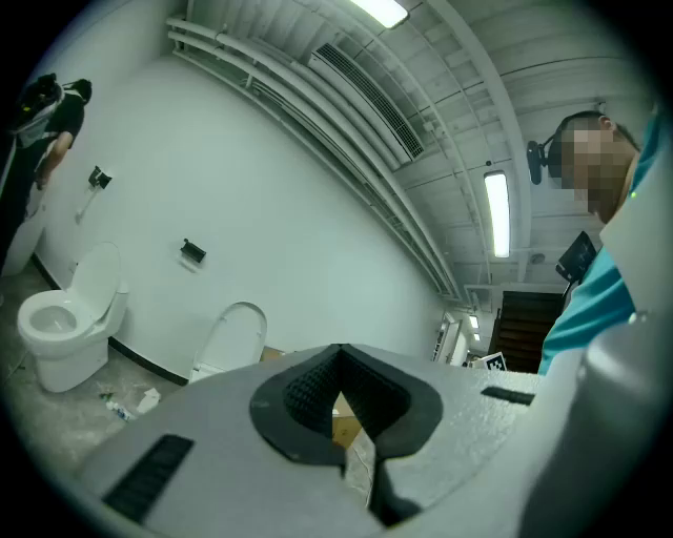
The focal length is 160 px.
From the camera, how far is point column 221, row 198? Answer in meters. Answer: approximately 1.02m
From the camera, how far is point column 362, row 211? Answer in meters. Answer: approximately 1.87m
From the camera, how far is point column 345, row 125? Answer in meters. Answer: approximately 1.08m
From the camera, how far is point column 347, row 340? Answer in meters. Answer: approximately 1.75m
From the camera, how far is point column 447, row 357? Answer in meters. Answer: approximately 3.17m
From the camera, how far is point column 211, row 211? Answer in meters. Answer: approximately 0.98m
how far away is point column 428, row 269 from the camera in this shot
Answer in meters. Answer: approximately 2.58m
